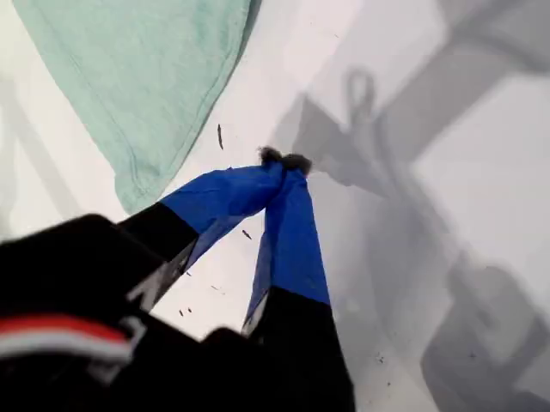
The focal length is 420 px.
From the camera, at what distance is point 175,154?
8.57 inches

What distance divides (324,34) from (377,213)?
2.58 inches

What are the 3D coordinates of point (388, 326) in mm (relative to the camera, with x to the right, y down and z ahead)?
(49, 51, 180)

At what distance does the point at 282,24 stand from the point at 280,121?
3.5 cm

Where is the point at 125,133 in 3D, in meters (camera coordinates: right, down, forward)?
(-0.084, -0.042, 0.241)

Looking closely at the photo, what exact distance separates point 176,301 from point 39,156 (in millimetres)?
169

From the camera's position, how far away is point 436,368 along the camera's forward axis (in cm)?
17.3

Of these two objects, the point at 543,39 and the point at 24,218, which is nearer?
the point at 543,39

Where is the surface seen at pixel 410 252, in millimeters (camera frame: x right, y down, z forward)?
(51, 17, 156)

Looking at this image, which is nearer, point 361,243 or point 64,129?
point 361,243

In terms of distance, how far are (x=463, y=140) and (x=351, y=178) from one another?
0.138ft

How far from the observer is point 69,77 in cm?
25.7

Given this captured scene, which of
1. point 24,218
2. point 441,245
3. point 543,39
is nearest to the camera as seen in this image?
point 543,39

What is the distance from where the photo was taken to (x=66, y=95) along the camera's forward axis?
0.27 m

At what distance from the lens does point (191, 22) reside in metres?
0.17

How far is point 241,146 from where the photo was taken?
0.18m

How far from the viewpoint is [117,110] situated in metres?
0.24

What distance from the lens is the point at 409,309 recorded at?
0.553ft

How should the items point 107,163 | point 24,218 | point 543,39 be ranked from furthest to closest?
point 24,218 → point 107,163 → point 543,39

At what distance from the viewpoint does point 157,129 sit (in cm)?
21.7

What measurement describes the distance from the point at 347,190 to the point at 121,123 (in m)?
0.14

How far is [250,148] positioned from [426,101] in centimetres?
7.8
